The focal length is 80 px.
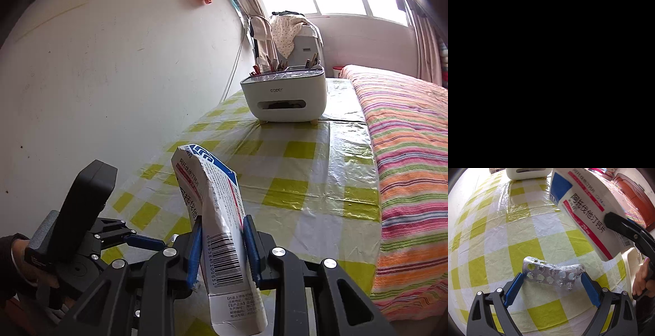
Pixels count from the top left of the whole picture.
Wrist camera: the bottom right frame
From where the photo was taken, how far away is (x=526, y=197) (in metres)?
0.175

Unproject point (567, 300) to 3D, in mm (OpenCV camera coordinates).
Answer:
(25, 80, 116)

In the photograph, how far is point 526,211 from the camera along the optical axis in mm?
158

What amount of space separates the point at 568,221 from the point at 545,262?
10.7 cm

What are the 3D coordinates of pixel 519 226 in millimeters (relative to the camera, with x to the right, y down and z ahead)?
(-65, -53, 143)

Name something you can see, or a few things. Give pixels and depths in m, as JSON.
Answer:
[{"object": "crumpled silver foil blister strip", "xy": [553, 276], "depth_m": 0.109}, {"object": "glossy yellow-and-white checked plastic tablecloth", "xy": [490, 240], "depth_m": 0.124}]

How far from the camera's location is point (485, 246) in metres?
0.119

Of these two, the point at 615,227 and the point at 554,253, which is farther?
the point at 554,253

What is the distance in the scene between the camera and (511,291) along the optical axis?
7.3 cm

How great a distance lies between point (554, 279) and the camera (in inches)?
4.33

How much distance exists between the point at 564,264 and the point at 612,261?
0.133 metres

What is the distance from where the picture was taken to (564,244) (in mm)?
146

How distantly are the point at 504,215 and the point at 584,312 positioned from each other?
265 mm

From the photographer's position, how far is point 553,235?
0.148 m

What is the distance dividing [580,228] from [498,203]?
0.228 m

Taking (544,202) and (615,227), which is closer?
(615,227)

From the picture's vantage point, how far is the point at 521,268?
12.1 centimetres
